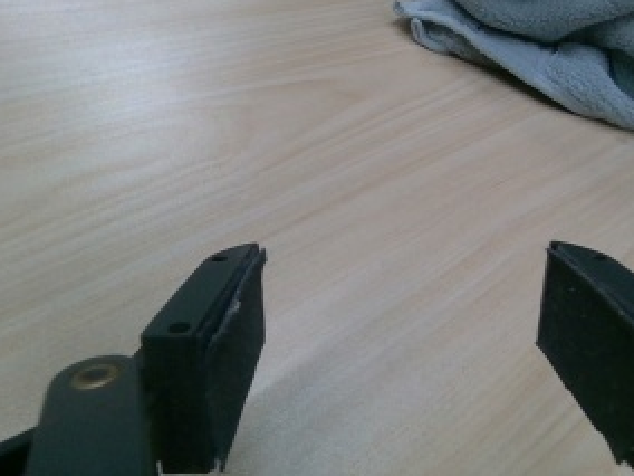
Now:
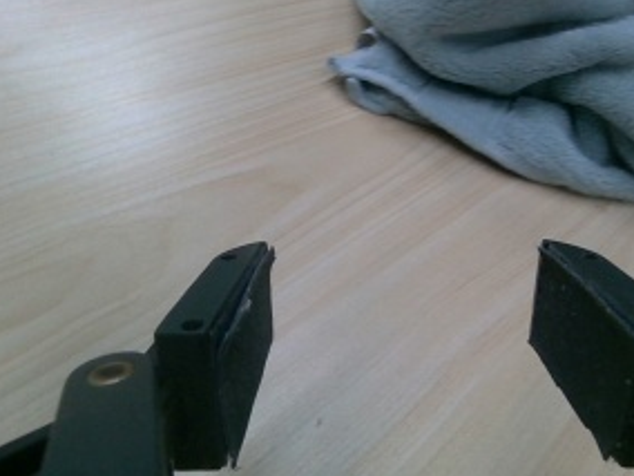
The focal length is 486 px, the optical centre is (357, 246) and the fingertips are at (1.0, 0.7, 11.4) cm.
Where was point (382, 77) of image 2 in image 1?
[444, 17]
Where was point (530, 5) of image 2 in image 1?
out of view
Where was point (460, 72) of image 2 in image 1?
[510, 21]
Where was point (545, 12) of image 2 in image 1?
out of view
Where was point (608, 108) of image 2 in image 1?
out of view
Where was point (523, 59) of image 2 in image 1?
[567, 8]
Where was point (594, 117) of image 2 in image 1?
[629, 59]
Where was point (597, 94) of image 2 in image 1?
[631, 40]
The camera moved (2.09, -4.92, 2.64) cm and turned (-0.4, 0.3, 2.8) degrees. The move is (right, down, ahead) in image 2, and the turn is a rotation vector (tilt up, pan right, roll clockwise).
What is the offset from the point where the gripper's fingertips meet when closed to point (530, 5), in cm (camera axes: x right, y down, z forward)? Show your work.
Same point in image 1: out of view, so can't triangulate
Estimated depth ≈ 21.6 cm
Right of the camera = (x − centre x) × depth / focal length = (530 − 357) × 21.6 / 486 = 7.7 cm
Down from the camera = (y − centre y) × depth / focal length = (5 − 246) × 21.6 / 486 = -10.7 cm
From the fingertips = (right, down, depth) − fingertips = (7.7, -10.7, 21.6) − (1.0, 0.7, 11.4) = (6.7, -11.4, 10.2) cm
Between the fingers? no
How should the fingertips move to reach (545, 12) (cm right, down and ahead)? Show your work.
Same point in image 1: out of view, so can't triangulate
Estimated depth ≈ 21.8 cm
Right of the camera = (x − centre x) × depth / focal length = (545 − 357) × 21.8 / 486 = 8.4 cm
Down from the camera = (y − centre y) × depth / focal length = (12 − 246) × 21.8 / 486 = -10.5 cm
From the fingertips = (right, down, depth) − fingertips = (8.4, -10.5, 21.8) − (1.0, 0.7, 11.4) = (7.4, -11.2, 10.4) cm
Between the fingers? no
